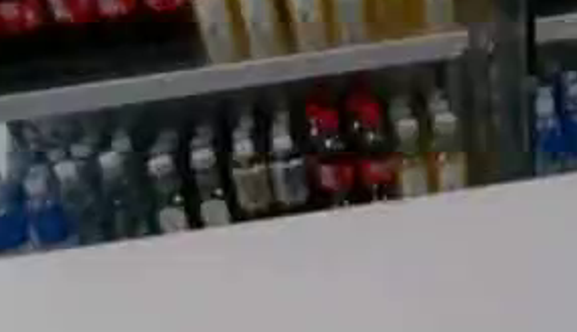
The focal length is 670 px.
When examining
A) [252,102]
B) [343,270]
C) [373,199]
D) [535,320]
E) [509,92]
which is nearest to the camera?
[535,320]

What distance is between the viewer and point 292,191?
1.200 m

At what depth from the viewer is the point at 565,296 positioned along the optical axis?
33.8 centimetres

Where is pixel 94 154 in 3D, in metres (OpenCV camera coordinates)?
(-0.326, -0.015, 1.226)

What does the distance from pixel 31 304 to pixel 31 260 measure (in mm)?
54

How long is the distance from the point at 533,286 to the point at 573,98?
0.936 metres

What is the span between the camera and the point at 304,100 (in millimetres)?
1314

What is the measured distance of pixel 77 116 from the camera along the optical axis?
1.416m

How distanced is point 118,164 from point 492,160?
0.636 m

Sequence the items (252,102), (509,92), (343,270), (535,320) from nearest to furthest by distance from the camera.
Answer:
1. (535,320)
2. (343,270)
3. (509,92)
4. (252,102)

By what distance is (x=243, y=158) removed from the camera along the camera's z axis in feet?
3.897

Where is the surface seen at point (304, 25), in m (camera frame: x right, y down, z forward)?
(0.032, -0.224, 1.113)

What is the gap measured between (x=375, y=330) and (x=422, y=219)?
0.371 feet

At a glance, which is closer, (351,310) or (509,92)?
(351,310)

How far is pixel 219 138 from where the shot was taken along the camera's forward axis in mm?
1276

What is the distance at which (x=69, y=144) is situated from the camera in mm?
1309

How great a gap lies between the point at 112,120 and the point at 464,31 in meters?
0.699

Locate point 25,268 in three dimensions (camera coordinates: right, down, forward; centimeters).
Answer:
(-16.9, 6.8, 46.5)

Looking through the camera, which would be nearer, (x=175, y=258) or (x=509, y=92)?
(x=175, y=258)

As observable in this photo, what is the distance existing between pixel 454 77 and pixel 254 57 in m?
0.354

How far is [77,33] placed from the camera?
3.707ft

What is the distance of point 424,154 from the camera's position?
1195mm

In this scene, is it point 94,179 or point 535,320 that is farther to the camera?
point 94,179
